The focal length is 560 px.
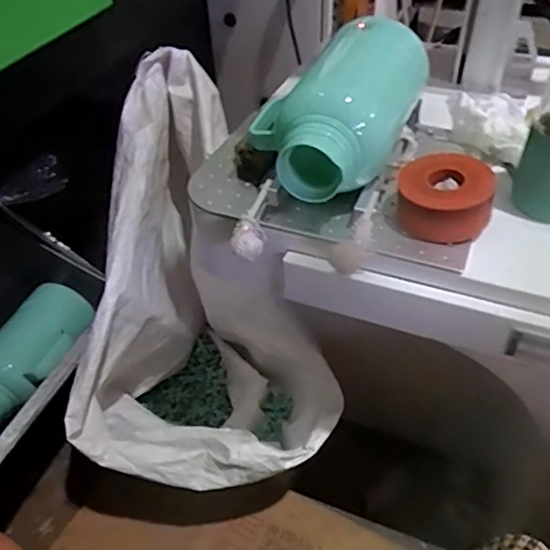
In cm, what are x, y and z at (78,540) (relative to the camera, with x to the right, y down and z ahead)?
(-32.4, 43.9, 92.7)

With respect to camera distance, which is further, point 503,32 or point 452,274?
point 503,32

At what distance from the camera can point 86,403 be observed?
833 millimetres

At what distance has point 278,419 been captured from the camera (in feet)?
3.43

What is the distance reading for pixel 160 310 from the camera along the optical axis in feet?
3.29

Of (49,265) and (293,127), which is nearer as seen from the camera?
(293,127)

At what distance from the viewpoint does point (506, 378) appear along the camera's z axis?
624 mm

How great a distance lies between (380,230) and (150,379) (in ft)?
2.26

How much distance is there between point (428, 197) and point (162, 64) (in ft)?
2.37

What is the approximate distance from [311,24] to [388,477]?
1172 millimetres

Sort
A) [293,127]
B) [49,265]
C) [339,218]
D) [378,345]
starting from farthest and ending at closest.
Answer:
[49,265] > [378,345] > [339,218] > [293,127]

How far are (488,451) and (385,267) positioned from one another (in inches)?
27.96

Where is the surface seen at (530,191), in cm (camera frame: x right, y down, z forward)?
(27.8, -9.1, 61.2)

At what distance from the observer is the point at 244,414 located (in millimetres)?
1031

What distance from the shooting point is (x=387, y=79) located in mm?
642

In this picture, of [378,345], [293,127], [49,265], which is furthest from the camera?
[49,265]

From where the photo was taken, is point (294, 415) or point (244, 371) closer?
point (294, 415)

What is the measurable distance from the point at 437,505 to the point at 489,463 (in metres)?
0.14

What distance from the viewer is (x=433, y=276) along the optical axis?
1.894 feet

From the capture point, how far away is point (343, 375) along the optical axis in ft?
3.06

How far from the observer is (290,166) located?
22.86 inches

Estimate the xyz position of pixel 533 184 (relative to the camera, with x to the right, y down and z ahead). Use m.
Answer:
(0.280, -0.098, 0.609)

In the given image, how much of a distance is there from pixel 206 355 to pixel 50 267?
1.239 feet
